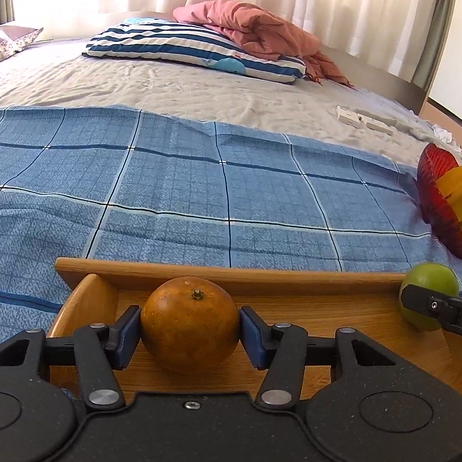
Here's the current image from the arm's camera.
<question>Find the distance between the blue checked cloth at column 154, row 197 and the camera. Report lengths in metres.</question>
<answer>0.270 metres</answer>
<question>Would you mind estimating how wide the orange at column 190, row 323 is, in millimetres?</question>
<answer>46 millimetres</answer>
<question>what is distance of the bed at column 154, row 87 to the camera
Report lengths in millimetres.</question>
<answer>558 millimetres</answer>
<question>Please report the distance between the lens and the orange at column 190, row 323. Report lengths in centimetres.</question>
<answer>12.6 centimetres</answer>
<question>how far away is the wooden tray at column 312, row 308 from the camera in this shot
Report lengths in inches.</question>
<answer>8.1 inches</answer>
